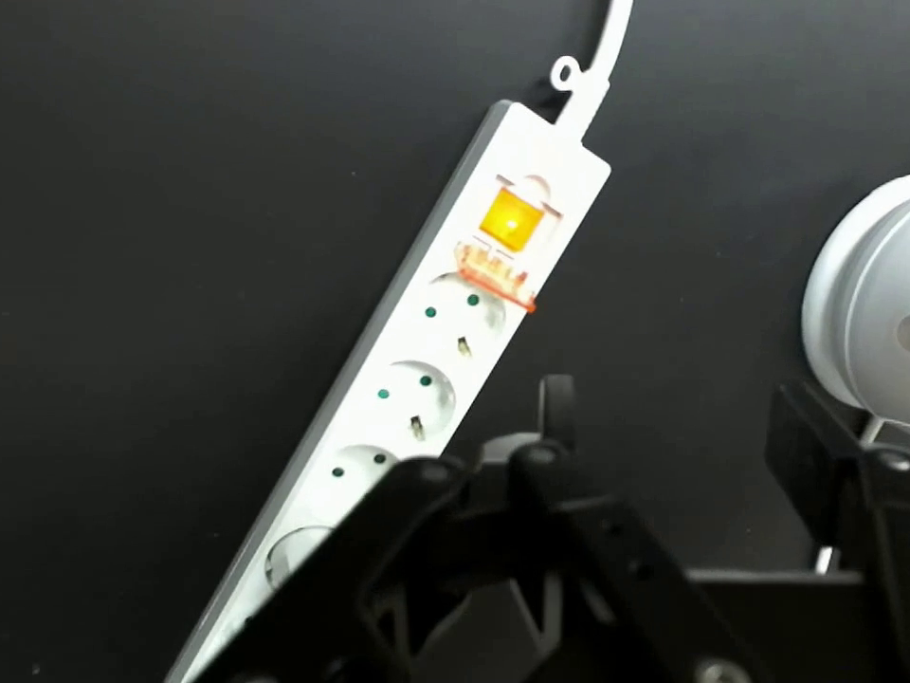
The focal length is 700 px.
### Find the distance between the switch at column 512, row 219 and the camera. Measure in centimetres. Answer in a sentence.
Relative to the camera, the switch at column 512, row 219 sits at a depth of 27.7 centimetres.

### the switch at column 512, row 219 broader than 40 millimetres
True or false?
false

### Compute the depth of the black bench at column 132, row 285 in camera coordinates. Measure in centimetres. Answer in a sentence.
Along the camera's viewing axis, the black bench at column 132, row 285 is 28.1 centimetres out.

